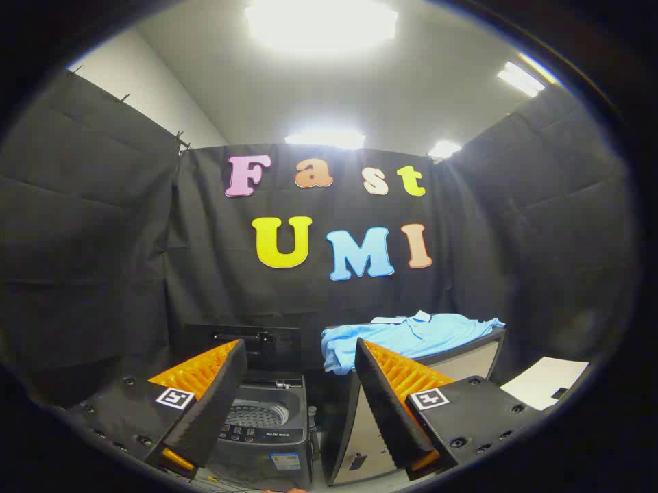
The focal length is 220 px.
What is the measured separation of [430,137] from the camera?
2764 millimetres

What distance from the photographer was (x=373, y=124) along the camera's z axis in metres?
2.607

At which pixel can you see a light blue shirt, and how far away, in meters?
[404, 337], 0.419 meters

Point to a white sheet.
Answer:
(544, 380)

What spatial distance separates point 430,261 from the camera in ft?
4.198

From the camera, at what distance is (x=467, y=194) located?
4.139ft

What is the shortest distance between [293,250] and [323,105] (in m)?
2.255

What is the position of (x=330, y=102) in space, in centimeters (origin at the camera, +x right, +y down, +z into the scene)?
(8.0, -198.6, 215.6)

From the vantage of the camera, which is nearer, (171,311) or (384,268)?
(171,311)

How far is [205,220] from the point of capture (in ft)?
3.433

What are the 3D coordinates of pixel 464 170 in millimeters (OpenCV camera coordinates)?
(974, -619, 1295)

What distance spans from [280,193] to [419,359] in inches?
46.51

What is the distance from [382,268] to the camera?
1.221 m

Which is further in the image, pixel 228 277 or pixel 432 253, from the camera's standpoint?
pixel 432 253

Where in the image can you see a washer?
(263, 428)

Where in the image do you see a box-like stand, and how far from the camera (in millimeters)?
[465,359], 332 millimeters

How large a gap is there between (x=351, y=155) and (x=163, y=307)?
1.538 meters

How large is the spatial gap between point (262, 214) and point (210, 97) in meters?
2.080

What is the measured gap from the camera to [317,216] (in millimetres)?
1265

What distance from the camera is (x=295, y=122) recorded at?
2.502 metres

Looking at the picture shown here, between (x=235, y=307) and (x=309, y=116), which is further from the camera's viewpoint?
(x=309, y=116)
